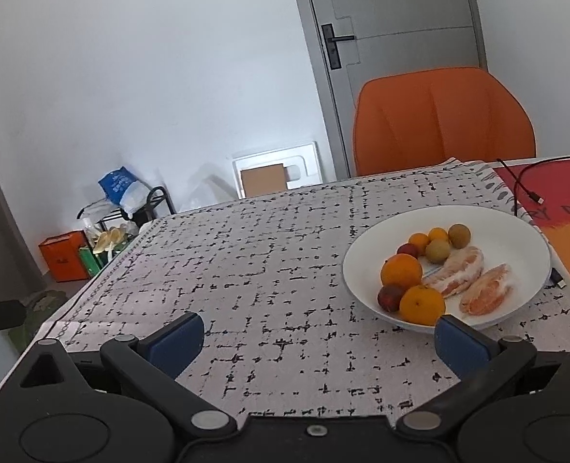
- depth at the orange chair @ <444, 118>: 0.826 metres
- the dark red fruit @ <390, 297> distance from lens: 0.302 metres
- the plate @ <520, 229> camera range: 0.317 metres
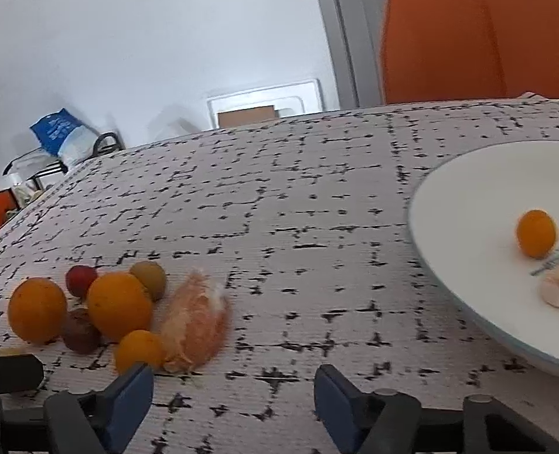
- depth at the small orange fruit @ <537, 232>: 0.203 metres
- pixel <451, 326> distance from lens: 0.191 metres
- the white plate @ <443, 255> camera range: 0.193 metres
